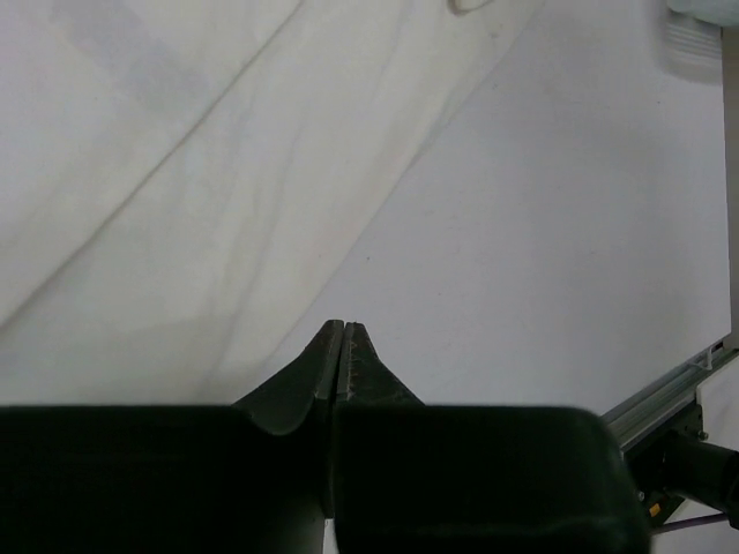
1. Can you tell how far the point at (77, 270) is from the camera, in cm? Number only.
18.3
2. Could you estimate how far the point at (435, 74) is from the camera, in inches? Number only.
11.4
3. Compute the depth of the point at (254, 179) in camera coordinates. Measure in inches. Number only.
8.8
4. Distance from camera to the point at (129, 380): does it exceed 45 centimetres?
No.
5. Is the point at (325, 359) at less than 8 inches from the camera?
Yes.
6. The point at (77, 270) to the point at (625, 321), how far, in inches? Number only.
18.1
